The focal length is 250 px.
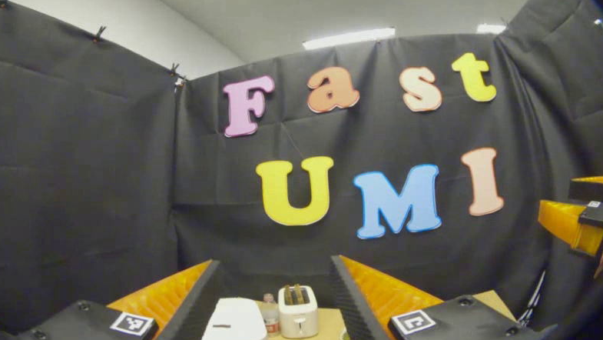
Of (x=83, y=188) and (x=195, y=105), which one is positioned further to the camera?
(x=195, y=105)

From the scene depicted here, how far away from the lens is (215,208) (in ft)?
4.103

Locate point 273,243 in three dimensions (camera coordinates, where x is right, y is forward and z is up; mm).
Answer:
(-131, 1146, -409)

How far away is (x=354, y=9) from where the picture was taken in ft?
7.624

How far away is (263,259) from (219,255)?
26.0cm

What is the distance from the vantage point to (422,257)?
90.6cm

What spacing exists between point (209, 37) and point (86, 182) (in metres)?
3.144

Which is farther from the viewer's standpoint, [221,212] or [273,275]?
[221,212]

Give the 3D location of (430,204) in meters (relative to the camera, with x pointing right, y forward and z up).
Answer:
(0.561, 0.954, -0.177)

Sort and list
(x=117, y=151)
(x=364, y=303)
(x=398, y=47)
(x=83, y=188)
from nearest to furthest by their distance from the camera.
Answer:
(x=364, y=303) → (x=83, y=188) → (x=117, y=151) → (x=398, y=47)

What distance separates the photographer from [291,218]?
1130 millimetres

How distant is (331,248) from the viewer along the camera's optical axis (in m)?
1.074

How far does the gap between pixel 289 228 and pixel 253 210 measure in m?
0.205

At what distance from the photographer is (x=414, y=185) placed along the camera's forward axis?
99.1cm

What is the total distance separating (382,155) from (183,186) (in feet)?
3.619

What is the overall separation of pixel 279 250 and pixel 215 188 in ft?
1.673

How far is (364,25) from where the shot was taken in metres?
2.614

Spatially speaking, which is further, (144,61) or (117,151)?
(144,61)

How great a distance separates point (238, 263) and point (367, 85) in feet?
3.977

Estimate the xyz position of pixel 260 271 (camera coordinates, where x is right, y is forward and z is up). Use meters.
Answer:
(-0.196, 1.141, -0.593)

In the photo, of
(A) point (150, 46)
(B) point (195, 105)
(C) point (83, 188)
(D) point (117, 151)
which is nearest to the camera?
(C) point (83, 188)

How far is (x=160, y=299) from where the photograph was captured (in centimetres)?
9.4

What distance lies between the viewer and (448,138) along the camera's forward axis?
3.040 ft
